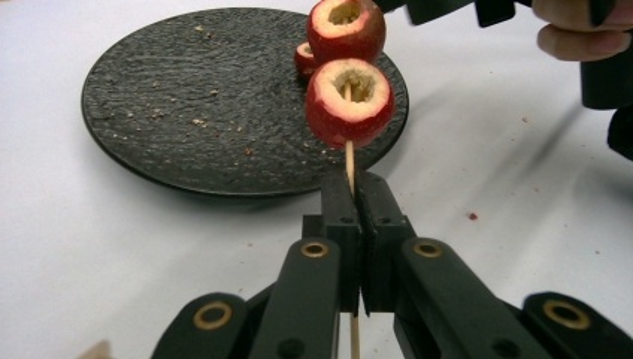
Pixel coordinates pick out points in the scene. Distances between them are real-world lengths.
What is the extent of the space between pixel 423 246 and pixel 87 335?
141 mm

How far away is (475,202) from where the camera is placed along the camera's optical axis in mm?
197

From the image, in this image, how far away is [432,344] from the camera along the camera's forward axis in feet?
0.21

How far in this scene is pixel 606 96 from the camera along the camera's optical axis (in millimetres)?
183

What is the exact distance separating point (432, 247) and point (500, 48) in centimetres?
34.6

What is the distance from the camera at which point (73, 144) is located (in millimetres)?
194

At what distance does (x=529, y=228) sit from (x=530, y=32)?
29.2 cm

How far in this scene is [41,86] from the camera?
22.5cm

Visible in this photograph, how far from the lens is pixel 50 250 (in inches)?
5.97

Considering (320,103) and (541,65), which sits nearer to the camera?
(320,103)

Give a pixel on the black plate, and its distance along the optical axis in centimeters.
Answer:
(185, 105), 21.0 centimeters

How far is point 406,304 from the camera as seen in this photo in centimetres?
7.0

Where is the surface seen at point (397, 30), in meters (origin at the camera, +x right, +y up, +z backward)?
(0.085, 0.156, -0.338)

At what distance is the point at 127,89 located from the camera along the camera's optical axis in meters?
0.20

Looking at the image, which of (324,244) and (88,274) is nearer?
(324,244)

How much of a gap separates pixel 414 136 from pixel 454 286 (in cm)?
18.6

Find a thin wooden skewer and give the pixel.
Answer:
[348,160]

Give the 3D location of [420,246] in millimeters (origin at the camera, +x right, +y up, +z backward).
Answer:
(23, -14, -71)

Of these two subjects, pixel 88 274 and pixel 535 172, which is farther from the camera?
pixel 535 172
